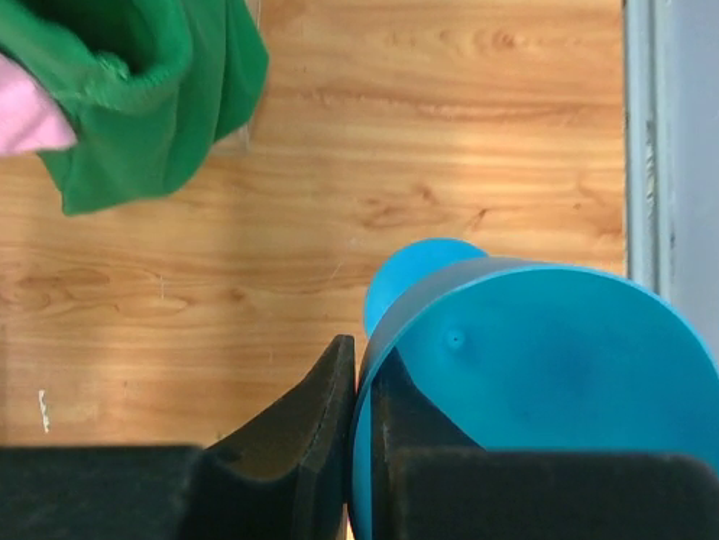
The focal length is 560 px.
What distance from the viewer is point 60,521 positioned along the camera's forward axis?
32 millimetres

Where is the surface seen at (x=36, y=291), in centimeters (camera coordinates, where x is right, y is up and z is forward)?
(-20.2, -1.4, 36.1)

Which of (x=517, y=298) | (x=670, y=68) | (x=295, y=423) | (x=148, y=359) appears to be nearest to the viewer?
(x=295, y=423)

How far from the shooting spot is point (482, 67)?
389 mm

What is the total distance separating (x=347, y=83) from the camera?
38.3cm

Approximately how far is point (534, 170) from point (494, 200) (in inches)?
1.43

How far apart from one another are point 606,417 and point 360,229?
9.42 inches

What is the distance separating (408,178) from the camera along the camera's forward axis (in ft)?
1.241

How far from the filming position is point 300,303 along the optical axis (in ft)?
1.205

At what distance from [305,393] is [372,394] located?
0.012m

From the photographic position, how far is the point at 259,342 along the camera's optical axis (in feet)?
1.193

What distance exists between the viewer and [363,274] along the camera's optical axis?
0.371 m

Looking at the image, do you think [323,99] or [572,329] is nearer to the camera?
[572,329]

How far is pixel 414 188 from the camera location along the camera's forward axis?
1.239 ft

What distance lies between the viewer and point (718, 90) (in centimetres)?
38.0

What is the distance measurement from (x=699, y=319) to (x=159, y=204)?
1.263 ft

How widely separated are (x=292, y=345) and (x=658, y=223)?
29.9cm

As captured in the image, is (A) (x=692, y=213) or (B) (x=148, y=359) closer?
(B) (x=148, y=359)

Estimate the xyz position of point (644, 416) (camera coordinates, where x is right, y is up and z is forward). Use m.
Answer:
(0.075, -0.039, 0.144)

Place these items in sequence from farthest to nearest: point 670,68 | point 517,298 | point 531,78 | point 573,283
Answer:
1. point 670,68
2. point 531,78
3. point 517,298
4. point 573,283

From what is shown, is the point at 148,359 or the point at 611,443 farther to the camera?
the point at 148,359

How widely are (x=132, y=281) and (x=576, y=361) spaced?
0.290 m

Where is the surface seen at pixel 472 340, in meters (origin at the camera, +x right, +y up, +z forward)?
(0.038, -0.024, 0.186)
